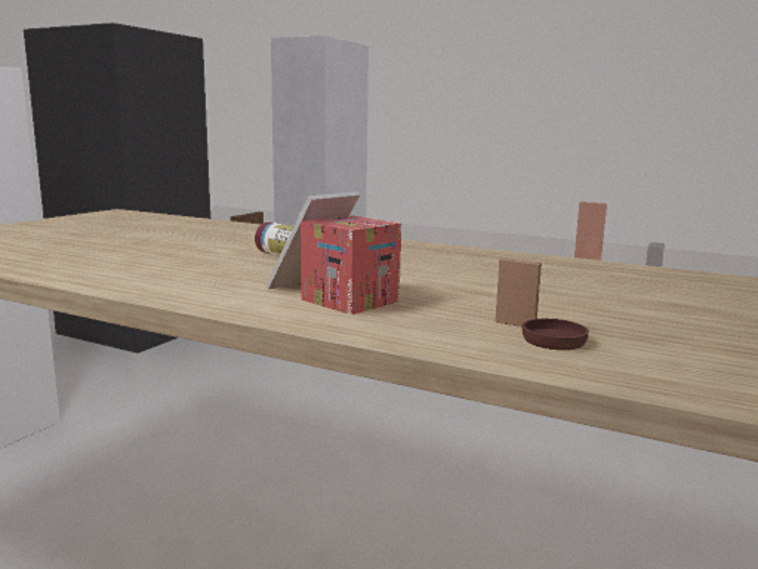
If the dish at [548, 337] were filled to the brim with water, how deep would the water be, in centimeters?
0.9cm
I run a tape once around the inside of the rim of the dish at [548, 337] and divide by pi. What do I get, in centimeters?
5.4cm
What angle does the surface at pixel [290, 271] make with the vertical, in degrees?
35 degrees
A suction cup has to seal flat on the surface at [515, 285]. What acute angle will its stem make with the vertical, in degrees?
90 degrees
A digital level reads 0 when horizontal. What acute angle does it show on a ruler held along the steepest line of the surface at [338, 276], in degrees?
90 degrees
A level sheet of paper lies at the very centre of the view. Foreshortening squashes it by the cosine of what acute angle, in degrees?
76 degrees
